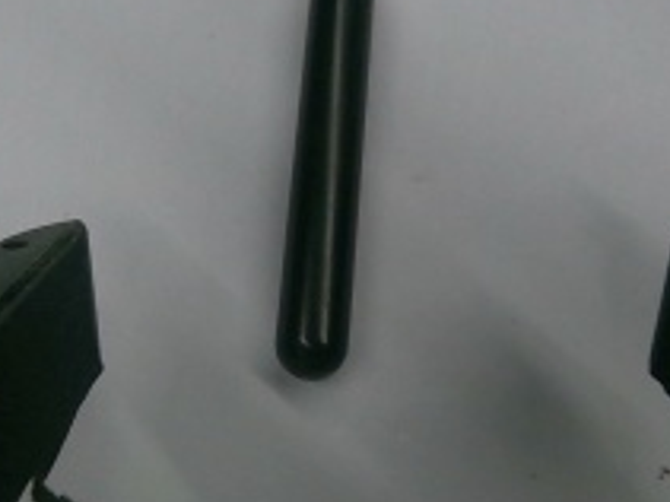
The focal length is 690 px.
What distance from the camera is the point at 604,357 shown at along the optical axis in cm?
11.9

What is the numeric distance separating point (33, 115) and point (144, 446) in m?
0.062

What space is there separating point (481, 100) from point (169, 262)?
0.065 m

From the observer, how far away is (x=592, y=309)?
0.121 m

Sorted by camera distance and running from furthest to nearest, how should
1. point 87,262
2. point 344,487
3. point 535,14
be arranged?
1. point 535,14
2. point 344,487
3. point 87,262

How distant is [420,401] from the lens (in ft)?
0.379

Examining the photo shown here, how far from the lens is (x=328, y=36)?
0.119 meters

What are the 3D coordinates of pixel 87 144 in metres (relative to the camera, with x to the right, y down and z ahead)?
(-0.044, -0.019, 0.122)

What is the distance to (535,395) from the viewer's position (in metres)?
0.117

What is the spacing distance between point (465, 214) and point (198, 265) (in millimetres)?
48

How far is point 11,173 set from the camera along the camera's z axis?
120 millimetres

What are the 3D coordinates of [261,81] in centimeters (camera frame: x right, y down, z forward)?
(-1.4, -3.2, 12.8)

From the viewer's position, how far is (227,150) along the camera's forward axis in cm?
12.4

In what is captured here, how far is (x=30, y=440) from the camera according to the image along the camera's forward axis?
2.92 inches

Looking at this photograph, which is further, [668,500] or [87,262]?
[668,500]

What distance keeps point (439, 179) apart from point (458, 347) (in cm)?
3.0

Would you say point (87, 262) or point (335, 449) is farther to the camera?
point (335, 449)

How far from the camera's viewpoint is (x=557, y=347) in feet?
0.391

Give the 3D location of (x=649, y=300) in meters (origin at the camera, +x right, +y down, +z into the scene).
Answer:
(0.055, 0.009, 0.123)

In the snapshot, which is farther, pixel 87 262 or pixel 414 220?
pixel 414 220

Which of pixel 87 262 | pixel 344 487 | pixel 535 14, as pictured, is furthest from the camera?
pixel 535 14

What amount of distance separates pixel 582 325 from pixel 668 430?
22mm

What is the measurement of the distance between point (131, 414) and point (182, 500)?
0.052 ft
